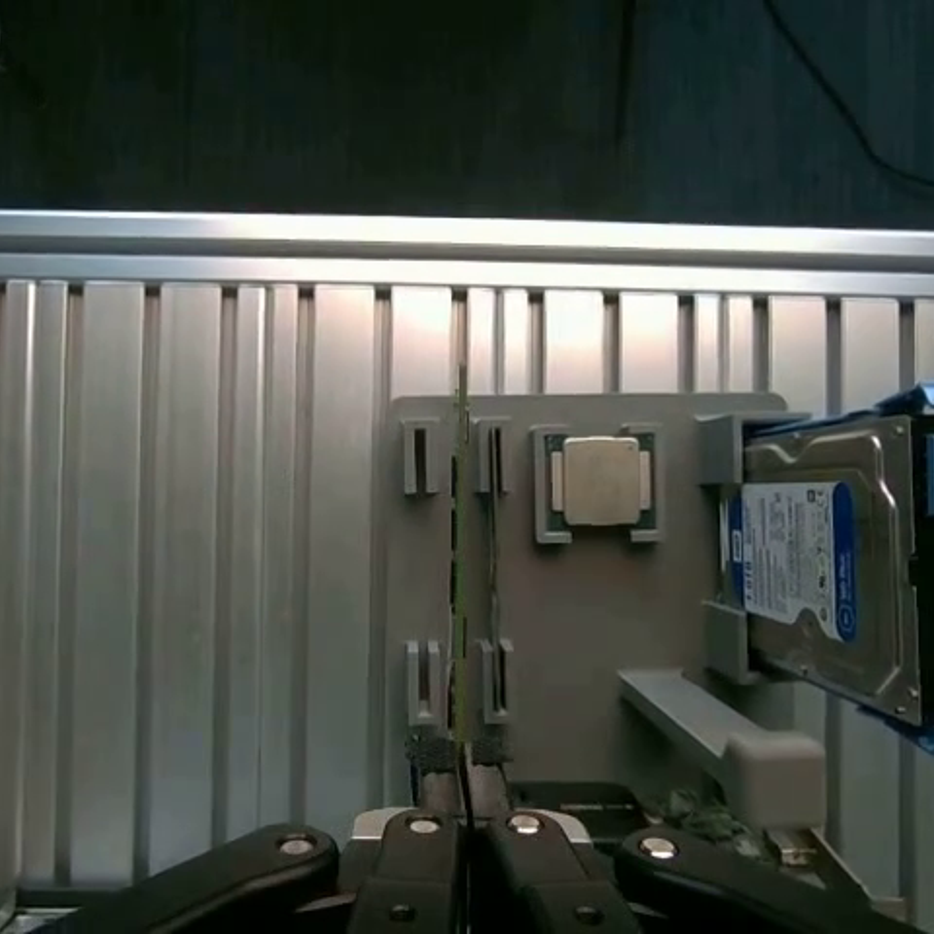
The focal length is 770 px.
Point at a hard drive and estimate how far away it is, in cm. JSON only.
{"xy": [851, 573], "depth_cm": 27.6}
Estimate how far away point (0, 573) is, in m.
0.39
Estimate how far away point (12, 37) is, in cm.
123.1
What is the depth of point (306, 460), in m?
0.40
